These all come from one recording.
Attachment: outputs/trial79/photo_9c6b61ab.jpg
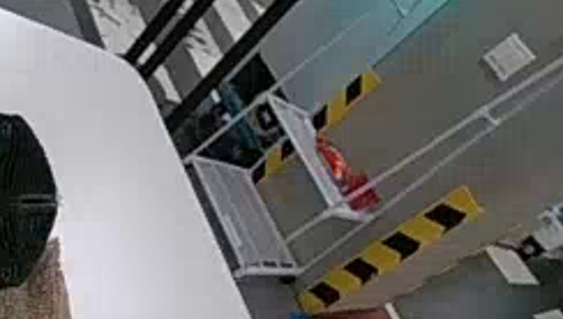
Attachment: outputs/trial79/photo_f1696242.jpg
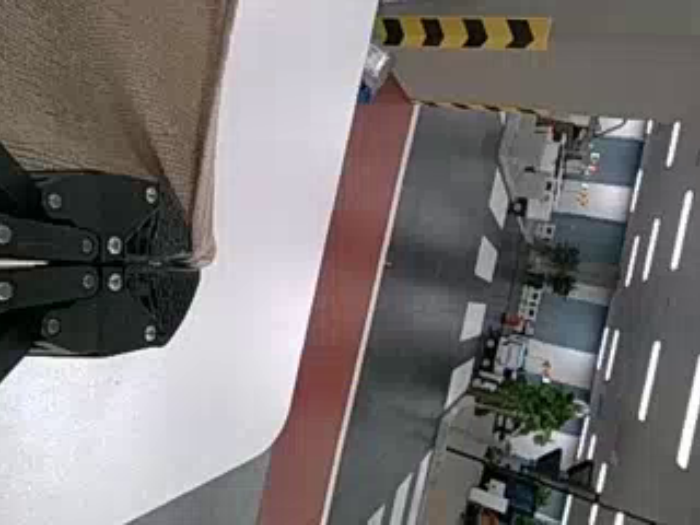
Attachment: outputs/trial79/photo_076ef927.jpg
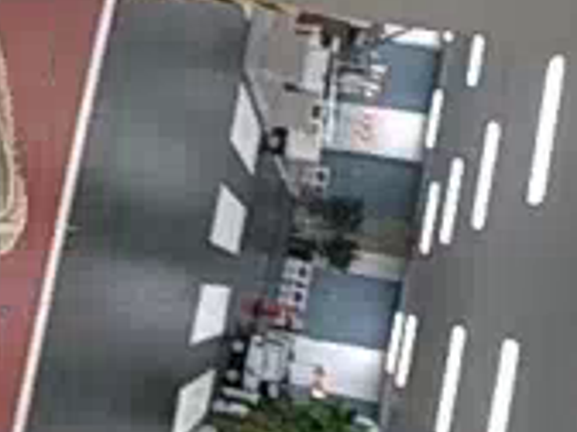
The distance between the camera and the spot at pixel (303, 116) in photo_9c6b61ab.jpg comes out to 6.8 feet.
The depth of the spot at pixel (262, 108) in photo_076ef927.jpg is 26.4 feet.
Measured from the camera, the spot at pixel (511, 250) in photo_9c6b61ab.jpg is 24.0 feet away.
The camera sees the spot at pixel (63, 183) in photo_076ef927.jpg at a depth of 10.0 feet.
